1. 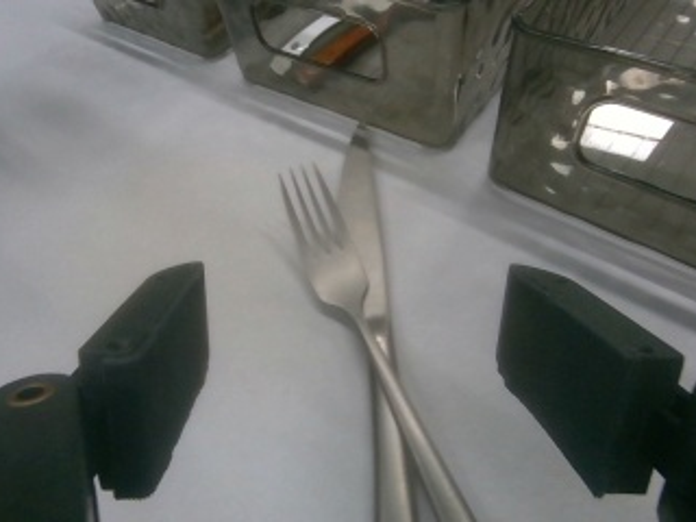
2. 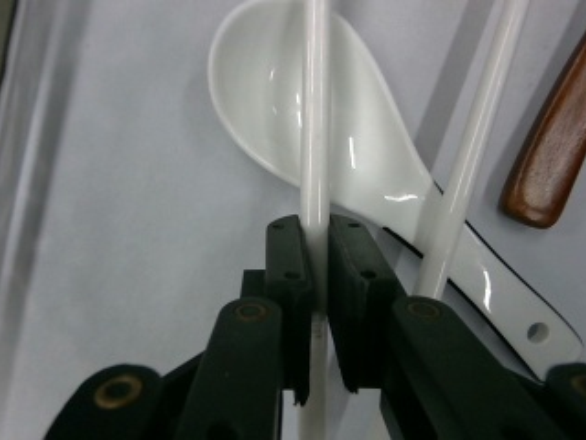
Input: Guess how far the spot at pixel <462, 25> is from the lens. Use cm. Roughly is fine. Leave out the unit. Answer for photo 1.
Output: 19
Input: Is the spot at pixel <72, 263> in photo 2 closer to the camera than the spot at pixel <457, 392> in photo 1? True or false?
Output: true
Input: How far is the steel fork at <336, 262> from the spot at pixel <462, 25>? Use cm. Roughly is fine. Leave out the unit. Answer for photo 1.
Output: 11
